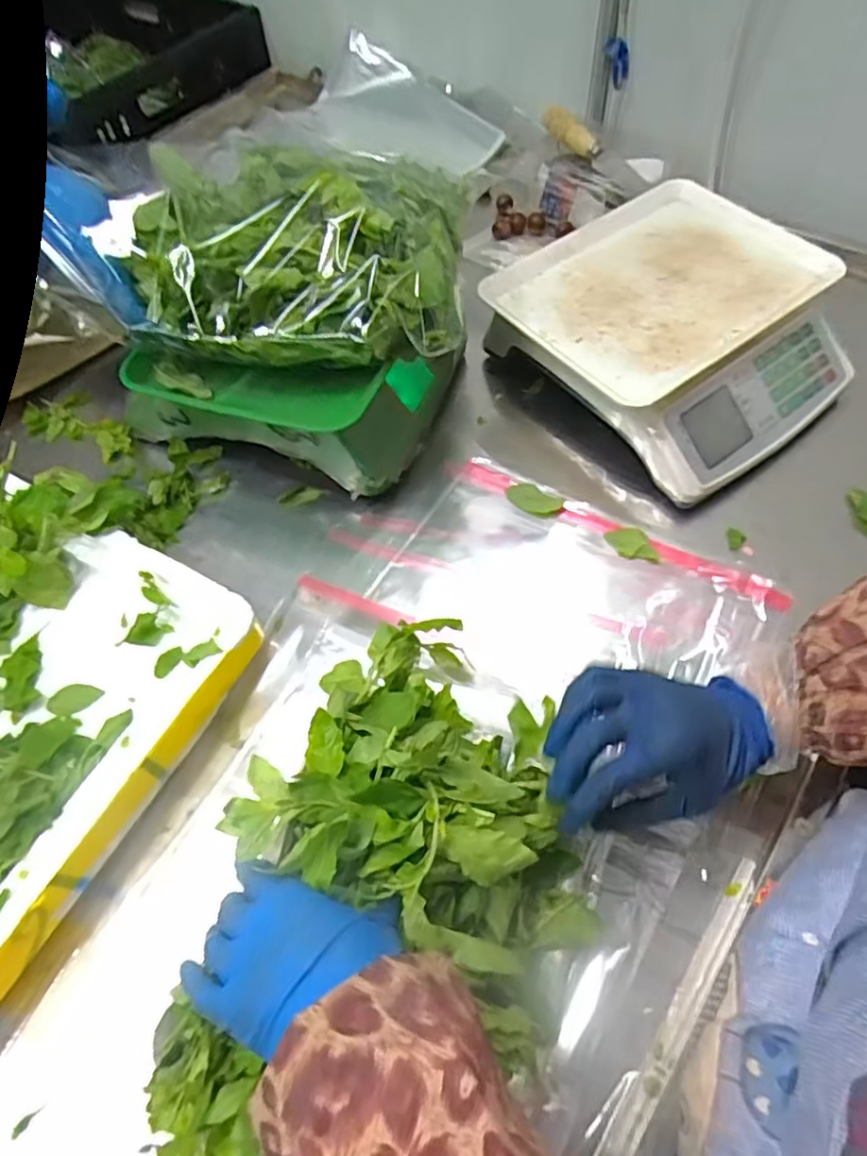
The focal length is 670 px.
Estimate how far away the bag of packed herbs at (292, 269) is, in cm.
54.3
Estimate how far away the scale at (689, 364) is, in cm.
65.2
